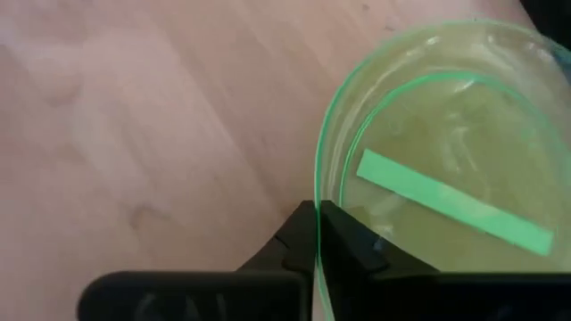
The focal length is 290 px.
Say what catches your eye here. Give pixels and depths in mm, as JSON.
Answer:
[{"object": "lime plate", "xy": [446, 160], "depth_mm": 122}]

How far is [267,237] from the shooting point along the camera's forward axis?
99 mm

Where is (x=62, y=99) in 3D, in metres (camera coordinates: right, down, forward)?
(-0.071, -0.020, 0.091)

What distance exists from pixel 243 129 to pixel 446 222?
0.09 m

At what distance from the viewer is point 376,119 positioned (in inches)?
4.63

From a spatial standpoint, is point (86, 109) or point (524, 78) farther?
point (524, 78)

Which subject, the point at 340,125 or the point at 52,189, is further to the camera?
the point at 340,125

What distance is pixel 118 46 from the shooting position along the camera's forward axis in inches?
3.81

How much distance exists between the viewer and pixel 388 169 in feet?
0.38

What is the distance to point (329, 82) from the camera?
0.11 m

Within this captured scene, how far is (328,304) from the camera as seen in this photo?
0.337 feet

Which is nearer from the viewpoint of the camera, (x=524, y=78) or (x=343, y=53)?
(x=343, y=53)

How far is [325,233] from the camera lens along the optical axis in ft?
0.29

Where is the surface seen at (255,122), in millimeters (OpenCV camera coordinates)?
(-11, -14, 102)

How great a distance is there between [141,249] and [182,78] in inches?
2.28

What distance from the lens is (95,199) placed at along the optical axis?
0.09m

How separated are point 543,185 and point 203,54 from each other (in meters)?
0.16

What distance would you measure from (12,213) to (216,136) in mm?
64
